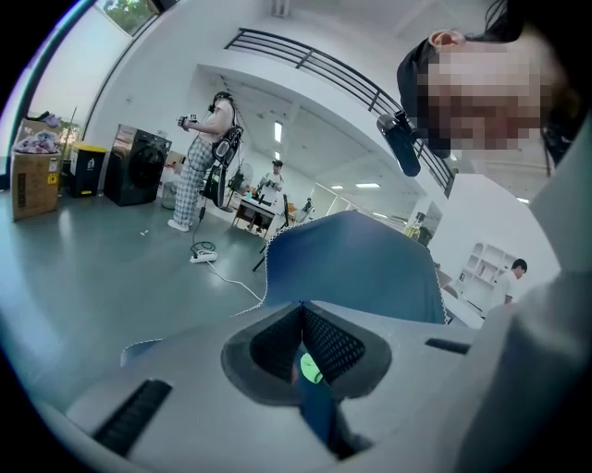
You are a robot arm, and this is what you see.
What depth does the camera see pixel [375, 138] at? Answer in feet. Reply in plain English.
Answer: Depth: 6.3 ft.
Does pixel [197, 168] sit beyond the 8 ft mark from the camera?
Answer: No
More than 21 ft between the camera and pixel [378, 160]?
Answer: No
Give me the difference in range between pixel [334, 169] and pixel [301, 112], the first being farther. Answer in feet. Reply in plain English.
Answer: 7.3 ft farther.
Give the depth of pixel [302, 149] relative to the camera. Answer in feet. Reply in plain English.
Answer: 13.7 ft, roughly.
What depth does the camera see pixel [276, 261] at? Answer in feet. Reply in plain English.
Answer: Roughly 1.2 ft.
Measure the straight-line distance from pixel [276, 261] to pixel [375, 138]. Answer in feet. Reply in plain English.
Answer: It comes to 8.8 ft.
